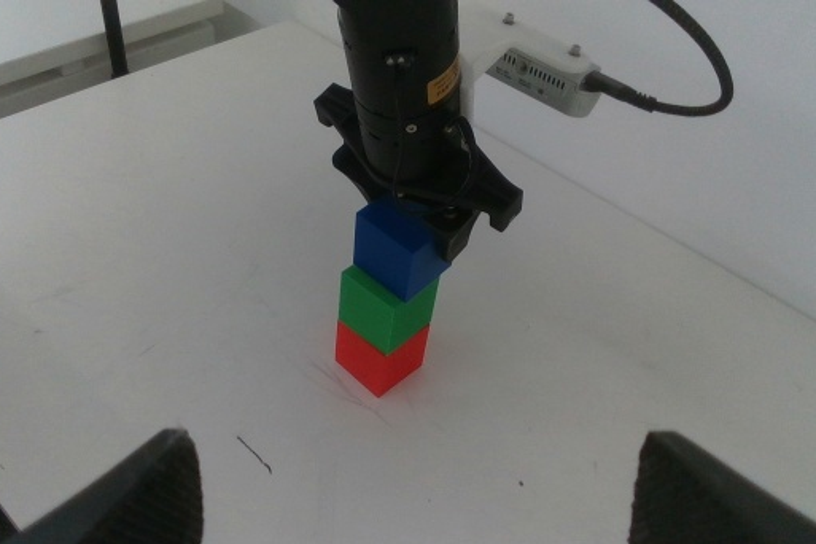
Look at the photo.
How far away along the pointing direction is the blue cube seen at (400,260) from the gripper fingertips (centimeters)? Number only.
33.1
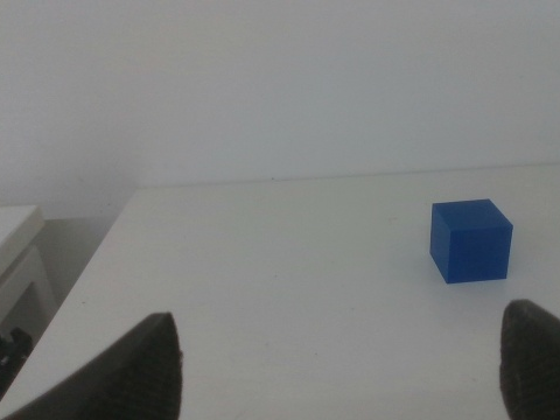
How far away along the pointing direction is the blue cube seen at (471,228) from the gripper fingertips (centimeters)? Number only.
28.8
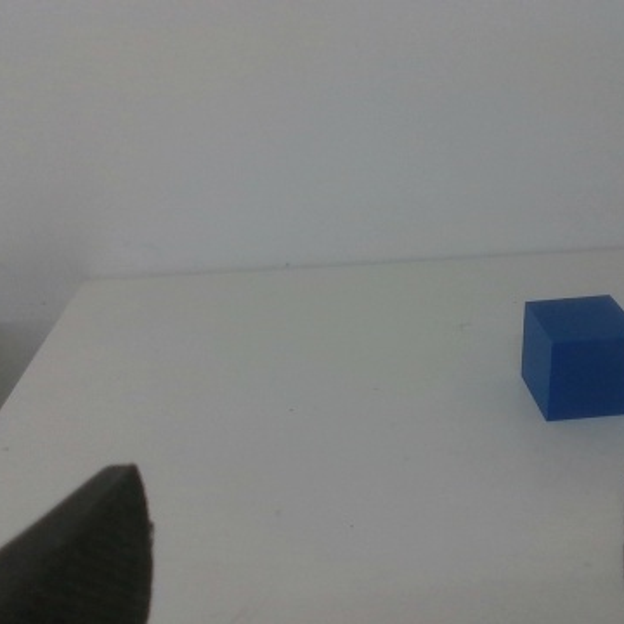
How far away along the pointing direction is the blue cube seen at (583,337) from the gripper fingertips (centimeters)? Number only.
29.0
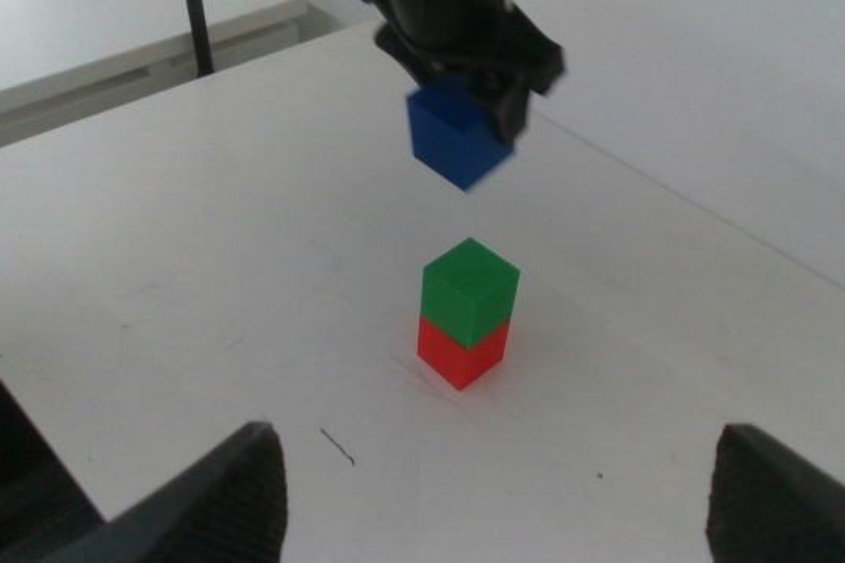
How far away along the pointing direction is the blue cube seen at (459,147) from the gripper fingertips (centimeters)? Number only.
32.4
